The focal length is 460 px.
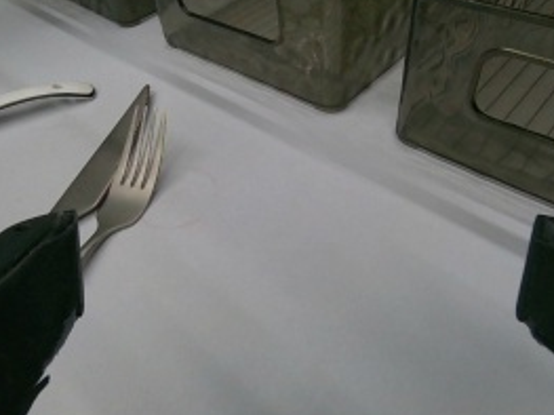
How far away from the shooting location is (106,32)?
0.335 meters

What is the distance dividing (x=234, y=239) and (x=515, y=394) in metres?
0.112

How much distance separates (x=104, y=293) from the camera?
0.181m

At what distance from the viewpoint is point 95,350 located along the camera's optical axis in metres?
0.165

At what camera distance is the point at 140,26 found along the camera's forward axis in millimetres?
337

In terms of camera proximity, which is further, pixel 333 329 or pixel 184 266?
pixel 184 266

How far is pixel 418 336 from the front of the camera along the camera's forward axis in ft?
0.528

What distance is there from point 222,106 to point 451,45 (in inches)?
4.99

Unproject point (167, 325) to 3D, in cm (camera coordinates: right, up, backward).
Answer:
(-4.1, -4.4, -17.0)

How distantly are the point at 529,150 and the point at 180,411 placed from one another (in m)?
0.166

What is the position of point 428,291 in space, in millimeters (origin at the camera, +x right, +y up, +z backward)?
(55, -31, -172)

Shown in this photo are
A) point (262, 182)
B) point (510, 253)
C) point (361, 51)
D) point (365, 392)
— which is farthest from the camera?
point (361, 51)

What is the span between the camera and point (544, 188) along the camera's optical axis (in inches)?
7.66

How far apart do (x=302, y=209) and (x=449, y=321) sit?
0.074 meters

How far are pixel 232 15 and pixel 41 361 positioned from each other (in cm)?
30.3

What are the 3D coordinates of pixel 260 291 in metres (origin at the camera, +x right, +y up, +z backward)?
(-0.007, -0.032, -0.177)

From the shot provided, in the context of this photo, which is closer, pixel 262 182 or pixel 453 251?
pixel 453 251

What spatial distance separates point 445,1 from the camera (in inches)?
6.84

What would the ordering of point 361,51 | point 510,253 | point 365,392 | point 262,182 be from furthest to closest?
1. point 361,51
2. point 262,182
3. point 510,253
4. point 365,392

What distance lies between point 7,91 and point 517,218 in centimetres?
30.4

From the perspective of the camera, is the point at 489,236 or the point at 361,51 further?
the point at 361,51

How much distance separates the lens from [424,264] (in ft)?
0.590

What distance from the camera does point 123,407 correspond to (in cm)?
15.1
